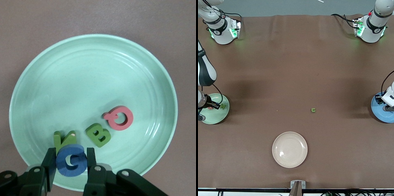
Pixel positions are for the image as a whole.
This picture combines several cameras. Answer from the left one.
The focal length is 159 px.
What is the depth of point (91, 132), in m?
0.207
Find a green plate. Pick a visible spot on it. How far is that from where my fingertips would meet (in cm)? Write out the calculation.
Where the fingertips would meet: at (70, 156), depth ≈ 16.4 cm
Green plate: at (84, 81), depth ≈ 19.4 cm
Ahead = object depth − fingertip depth = 19.4 − 16.4 = 3.0 cm
Right of the fingertips ≈ 1.5 cm
Down from the fingertips ≈ -8.0 cm
Distance = √(ahead² + right² + down²) = √(3.0² + 1.5² + (-8.0)²) = 8.7 cm
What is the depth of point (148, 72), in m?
0.184
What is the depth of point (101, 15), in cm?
17.9
